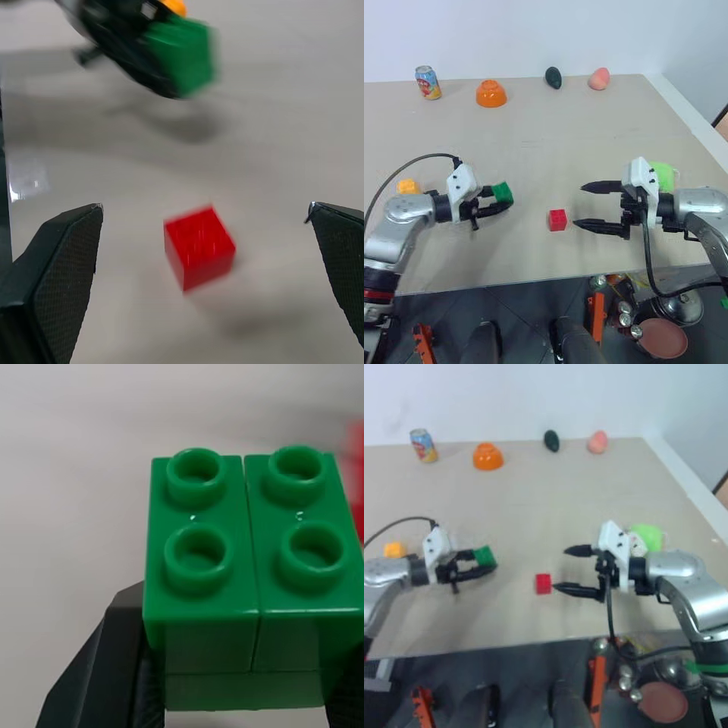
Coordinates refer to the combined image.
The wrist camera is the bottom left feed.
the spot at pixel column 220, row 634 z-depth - 69 mm
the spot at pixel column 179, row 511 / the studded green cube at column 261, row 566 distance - 17 mm
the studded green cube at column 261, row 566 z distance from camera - 70 mm
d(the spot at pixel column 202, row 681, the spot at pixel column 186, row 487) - 34 mm
